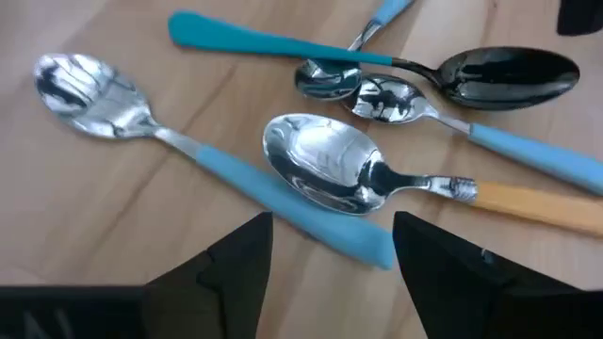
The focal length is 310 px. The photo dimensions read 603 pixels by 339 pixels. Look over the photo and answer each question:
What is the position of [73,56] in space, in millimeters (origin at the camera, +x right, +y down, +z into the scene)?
(-91, -46, 120)

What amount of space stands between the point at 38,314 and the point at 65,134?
0.11 metres

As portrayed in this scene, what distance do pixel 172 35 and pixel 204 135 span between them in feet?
0.17

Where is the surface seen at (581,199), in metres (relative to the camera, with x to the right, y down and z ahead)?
(0.138, 0.014, 0.151)

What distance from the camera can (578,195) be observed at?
15.7 cm

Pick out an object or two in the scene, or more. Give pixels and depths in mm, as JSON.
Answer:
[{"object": "black-headed spoon", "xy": [510, 72], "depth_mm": 145}, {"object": "blue-handled spoon", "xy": [188, 150], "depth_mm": 124}, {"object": "orange-handled spoon", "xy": [358, 177], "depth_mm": 116}, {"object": "teal handle", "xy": [273, 42], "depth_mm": 149}]

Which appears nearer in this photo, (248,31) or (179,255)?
(179,255)

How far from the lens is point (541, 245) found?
0.14 meters

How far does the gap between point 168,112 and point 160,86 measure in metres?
0.01

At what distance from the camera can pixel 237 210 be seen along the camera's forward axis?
4.77 inches

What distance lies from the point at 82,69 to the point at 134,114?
2.6cm

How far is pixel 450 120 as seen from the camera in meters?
0.15

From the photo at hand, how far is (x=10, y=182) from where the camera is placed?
10.9 cm

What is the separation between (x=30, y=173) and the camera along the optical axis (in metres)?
0.11

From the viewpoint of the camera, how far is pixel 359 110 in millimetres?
144

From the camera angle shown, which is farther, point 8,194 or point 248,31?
point 248,31

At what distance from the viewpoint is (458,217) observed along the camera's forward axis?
0.457 feet
